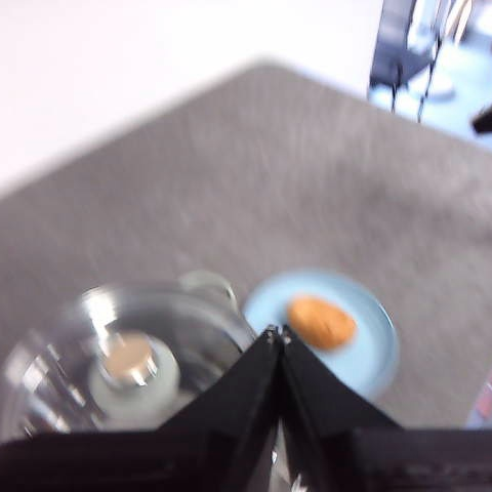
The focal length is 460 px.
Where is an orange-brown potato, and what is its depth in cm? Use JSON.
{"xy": [324, 325], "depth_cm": 57.9}
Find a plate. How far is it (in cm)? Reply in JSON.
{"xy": [365, 363], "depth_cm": 60.0}
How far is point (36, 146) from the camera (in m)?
0.826
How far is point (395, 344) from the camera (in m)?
0.610
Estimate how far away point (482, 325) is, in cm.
65.2
